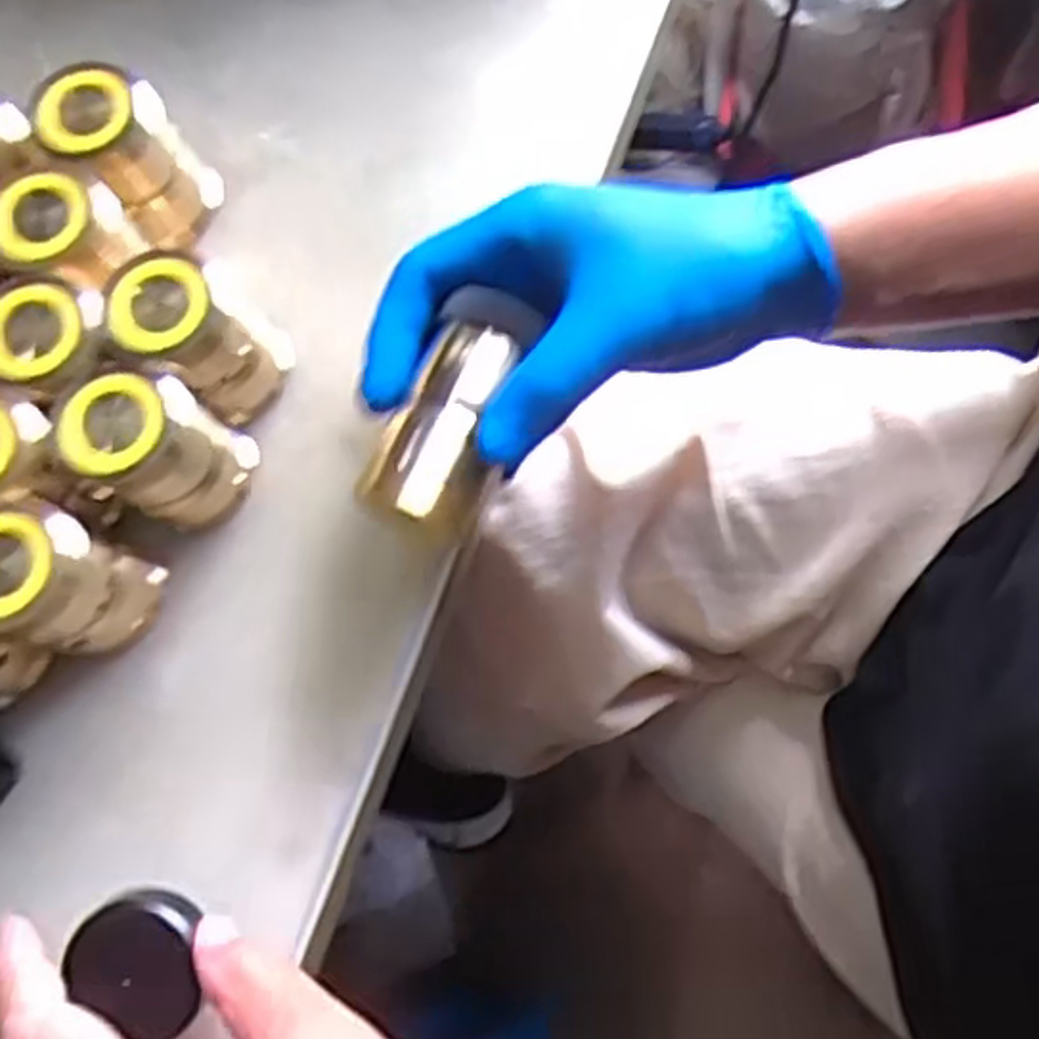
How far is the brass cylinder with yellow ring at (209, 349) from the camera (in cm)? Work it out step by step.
Edges: (114, 277), (283, 387)
Actual span: about 7.2 cm
Span in the image = sqrt((283 - 114)^2 + (387 - 277)^2) = 202 px
Focal length: about 1070 px
Depth = focal length * actual span / span in the image = 1070 * 7.2 / 202 = 38.1 cm
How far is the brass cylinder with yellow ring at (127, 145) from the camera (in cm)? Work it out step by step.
Edges: (48, 77), (211, 218)
Actual span: about 8.1 cm
Span in the image = sqrt((211 - 48)^2 + (218 - 77)^2) = 216 px
Depth = focal length * actual span / span in the image = 1070 * 8.1 / 216 = 40.1 cm
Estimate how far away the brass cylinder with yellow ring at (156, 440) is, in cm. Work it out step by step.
Edges: (66, 396), (245, 495)
Actual span: about 7.0 cm
Span in the image = sqrt((245 - 66)^2 + (495 - 396)^2) = 205 px
Depth = focal length * actual span / span in the image = 1070 * 7.0 / 205 = 36.5 cm
